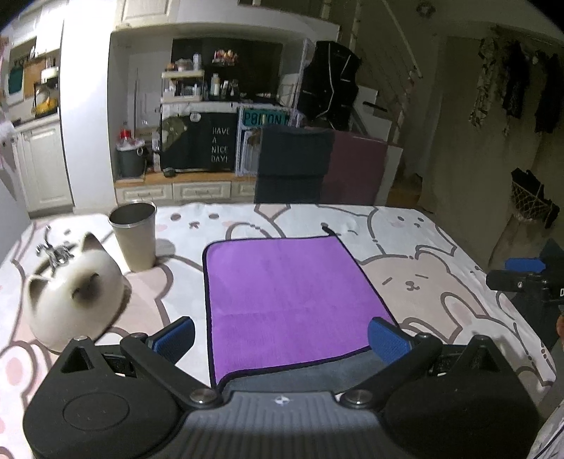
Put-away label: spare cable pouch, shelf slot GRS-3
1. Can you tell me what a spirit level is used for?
A spirit level is used to check whether a surface is perfectly horizontal or vertical.
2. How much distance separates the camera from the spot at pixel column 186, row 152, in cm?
190.4 cm.
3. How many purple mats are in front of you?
There is one purple mat.
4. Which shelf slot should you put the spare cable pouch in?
Slot GRS-3.
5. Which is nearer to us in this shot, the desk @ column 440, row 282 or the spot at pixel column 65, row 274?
The spot at pixel column 65, row 274.
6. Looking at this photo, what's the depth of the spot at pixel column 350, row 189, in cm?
218.6 cm.
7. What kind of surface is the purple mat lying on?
It is lying on a white surface with a pattern of dark lines and colored spots.
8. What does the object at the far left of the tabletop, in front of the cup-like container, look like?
It is a rounded, cream-colored object with pointed ear-like tips, like an animal-shaped container.
